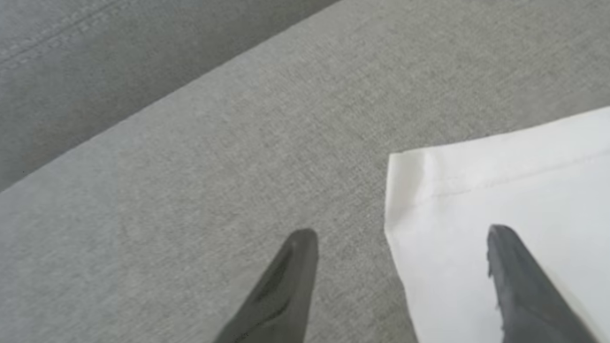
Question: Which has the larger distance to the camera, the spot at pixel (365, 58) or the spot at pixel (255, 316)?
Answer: the spot at pixel (365, 58)

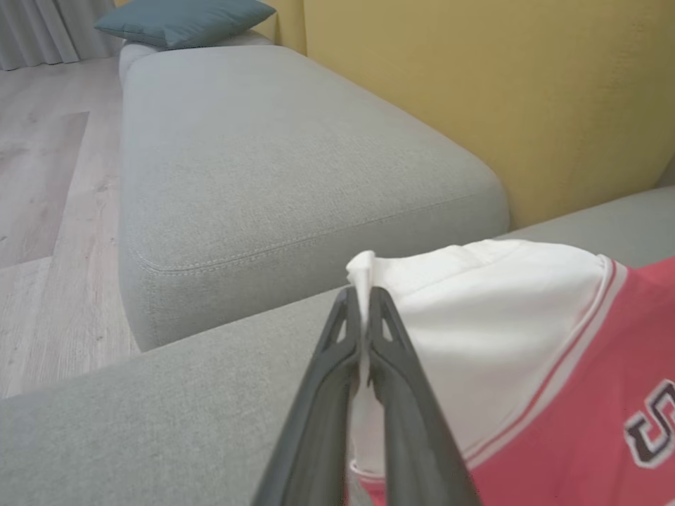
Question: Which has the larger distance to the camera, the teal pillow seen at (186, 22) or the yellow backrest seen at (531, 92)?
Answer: the teal pillow

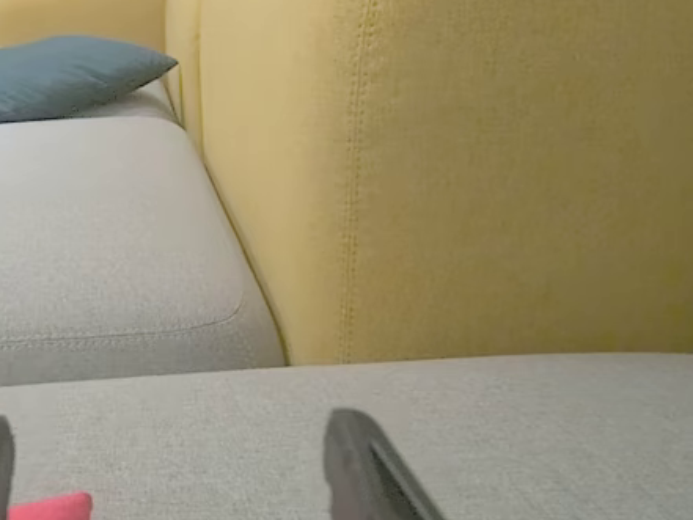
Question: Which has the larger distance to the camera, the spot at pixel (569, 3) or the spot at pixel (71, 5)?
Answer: the spot at pixel (71, 5)

